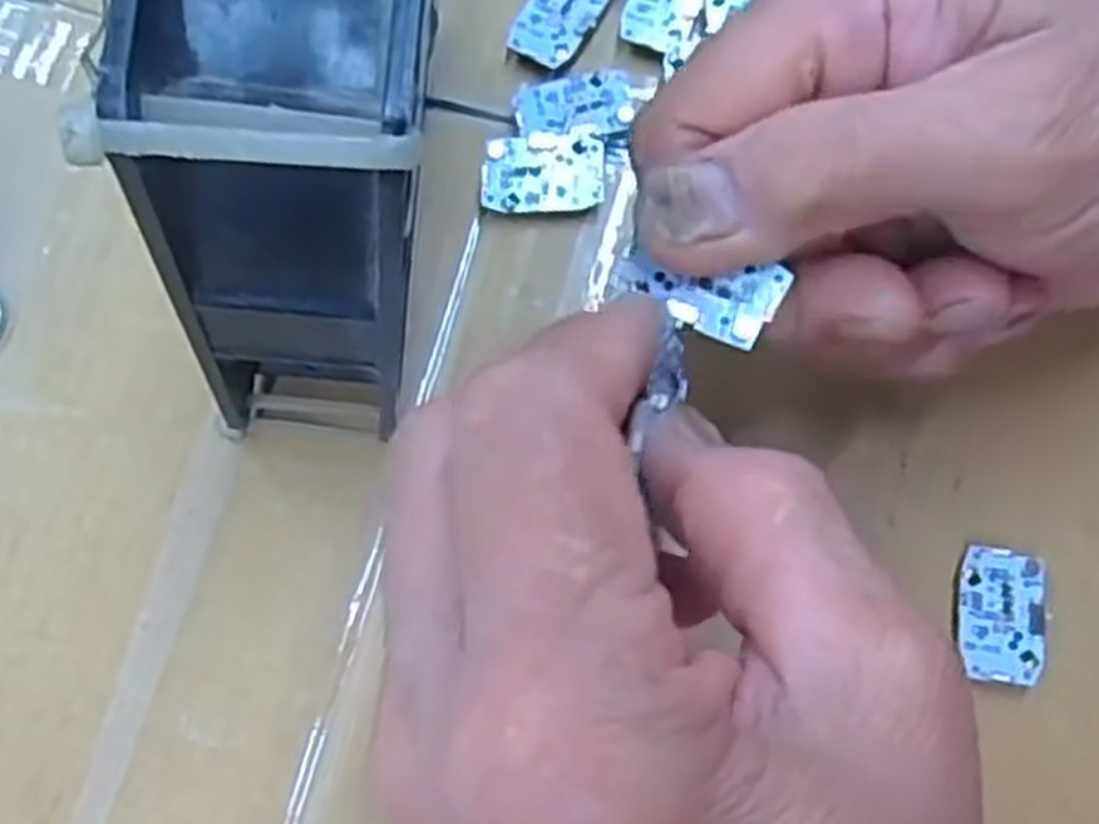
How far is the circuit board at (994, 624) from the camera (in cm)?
22.5
